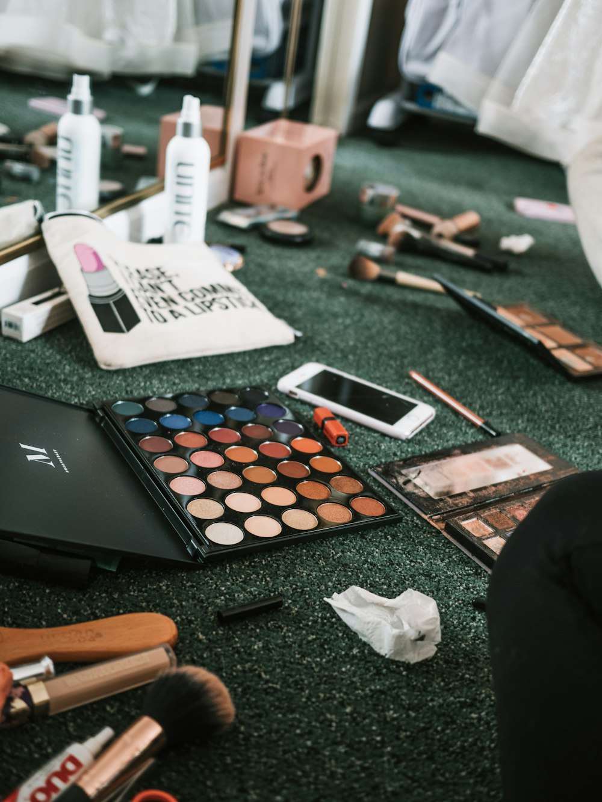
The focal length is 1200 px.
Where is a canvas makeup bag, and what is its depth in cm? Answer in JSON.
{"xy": [153, 296], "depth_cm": 105.6}
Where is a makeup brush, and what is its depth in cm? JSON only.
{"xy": [394, 277], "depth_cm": 128.3}
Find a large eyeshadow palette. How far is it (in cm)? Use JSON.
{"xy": [238, 471], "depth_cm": 86.5}
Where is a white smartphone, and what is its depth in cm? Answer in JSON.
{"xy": [358, 400], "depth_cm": 100.1}
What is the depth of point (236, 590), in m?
0.795
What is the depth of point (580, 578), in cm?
62.8
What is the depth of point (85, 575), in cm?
77.3
